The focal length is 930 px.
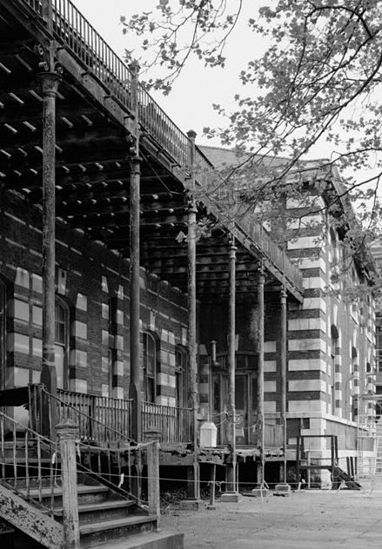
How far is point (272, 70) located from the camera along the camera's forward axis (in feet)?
37.3

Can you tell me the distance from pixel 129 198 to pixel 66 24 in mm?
5695

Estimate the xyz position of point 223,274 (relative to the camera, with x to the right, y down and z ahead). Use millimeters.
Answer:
(957, -14, 27699)

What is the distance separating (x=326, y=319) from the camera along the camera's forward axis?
3301cm

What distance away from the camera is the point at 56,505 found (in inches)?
427

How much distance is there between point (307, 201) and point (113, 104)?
337 cm

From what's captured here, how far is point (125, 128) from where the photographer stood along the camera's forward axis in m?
14.7

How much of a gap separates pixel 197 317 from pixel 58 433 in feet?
71.3

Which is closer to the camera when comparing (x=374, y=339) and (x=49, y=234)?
(x=49, y=234)

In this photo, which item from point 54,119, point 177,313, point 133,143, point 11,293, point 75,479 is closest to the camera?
point 75,479

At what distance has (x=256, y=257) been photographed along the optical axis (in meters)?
24.0

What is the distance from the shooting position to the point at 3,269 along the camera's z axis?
17.5 meters

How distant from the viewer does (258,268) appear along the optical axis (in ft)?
81.4

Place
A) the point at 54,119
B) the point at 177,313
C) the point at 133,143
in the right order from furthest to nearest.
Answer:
the point at 177,313
the point at 133,143
the point at 54,119

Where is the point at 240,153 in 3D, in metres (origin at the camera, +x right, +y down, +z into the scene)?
(0.61, -1.50, 11.49)

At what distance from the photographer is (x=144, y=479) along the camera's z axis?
18656 mm

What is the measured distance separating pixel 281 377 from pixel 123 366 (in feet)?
26.0

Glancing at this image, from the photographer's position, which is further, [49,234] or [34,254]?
[34,254]

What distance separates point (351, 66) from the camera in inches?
466

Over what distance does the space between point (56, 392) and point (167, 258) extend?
12.7m

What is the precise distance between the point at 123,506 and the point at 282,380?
18.0 m

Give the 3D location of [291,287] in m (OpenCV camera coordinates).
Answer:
(3.13, 0.42, 28.88)
